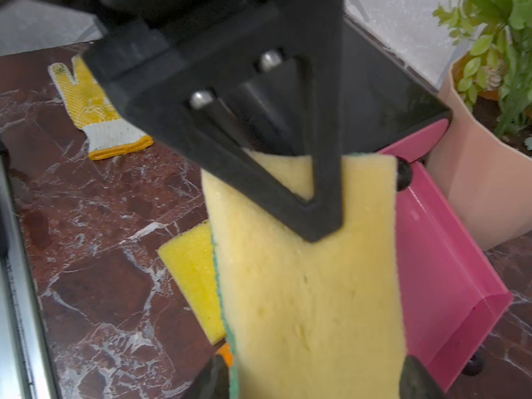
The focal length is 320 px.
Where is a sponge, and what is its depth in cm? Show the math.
Pixel: (310, 293)
Edges: (226, 321), (402, 311)
Size in pixels = √((402 − 226)² + (321 − 311)²) = 176 px
Real size ≈ 6.3 cm
Depth = focal length × real size ÷ size in pixels = 320 × 6.3 ÷ 176 = 11.5 cm
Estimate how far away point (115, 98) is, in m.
0.079
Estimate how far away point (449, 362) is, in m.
0.315
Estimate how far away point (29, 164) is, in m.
0.410
